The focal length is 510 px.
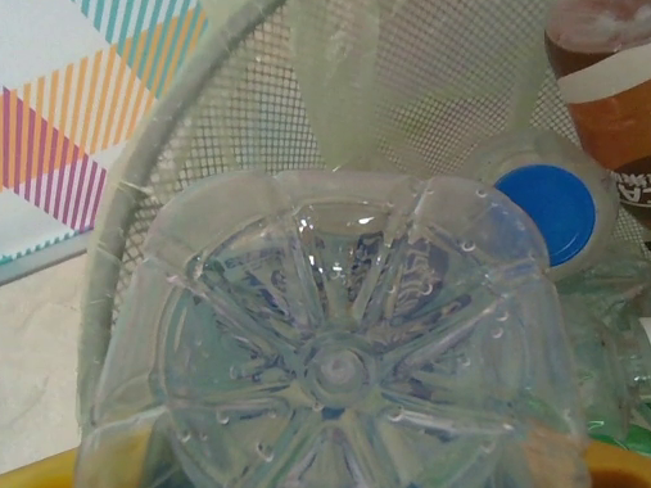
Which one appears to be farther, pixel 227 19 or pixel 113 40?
pixel 113 40

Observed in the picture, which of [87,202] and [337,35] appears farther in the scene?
[87,202]

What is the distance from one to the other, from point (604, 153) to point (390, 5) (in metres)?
0.09

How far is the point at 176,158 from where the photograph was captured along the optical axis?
0.16 metres

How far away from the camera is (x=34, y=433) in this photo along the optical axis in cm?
44.9

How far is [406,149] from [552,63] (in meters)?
0.09

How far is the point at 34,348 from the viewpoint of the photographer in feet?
1.59

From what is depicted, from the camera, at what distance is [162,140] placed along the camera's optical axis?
0.510 feet

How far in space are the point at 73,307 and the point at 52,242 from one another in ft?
0.33

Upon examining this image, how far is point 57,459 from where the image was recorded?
0.07m

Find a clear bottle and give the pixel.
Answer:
[331,358]

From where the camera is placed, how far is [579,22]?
156 millimetres

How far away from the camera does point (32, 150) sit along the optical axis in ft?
1.43

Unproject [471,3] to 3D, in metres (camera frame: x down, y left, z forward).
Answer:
(-0.094, -0.057, 0.198)

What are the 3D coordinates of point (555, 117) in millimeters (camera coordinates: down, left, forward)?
(-61, -111, 244)

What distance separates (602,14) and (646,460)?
136mm

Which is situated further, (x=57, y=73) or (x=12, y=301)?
(x=12, y=301)

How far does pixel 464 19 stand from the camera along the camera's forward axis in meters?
0.20
